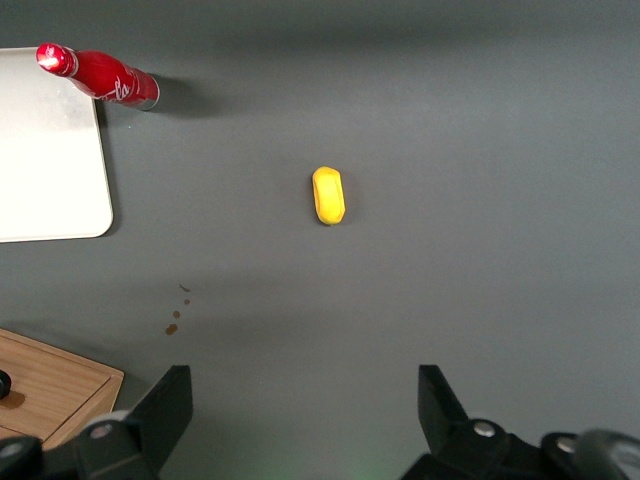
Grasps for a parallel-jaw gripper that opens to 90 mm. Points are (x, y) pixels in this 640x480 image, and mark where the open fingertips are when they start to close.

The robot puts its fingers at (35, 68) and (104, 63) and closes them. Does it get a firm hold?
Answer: Yes

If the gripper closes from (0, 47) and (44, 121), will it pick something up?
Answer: No

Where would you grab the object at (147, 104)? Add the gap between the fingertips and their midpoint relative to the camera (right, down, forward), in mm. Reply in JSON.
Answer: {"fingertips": [[71, 92], [85, 44]], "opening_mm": 50, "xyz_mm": [-256, -178, 396]}

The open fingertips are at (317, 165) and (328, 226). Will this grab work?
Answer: Yes

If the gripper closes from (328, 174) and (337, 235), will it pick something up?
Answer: No

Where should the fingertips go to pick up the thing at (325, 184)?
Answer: [[308, 197], [349, 193]]

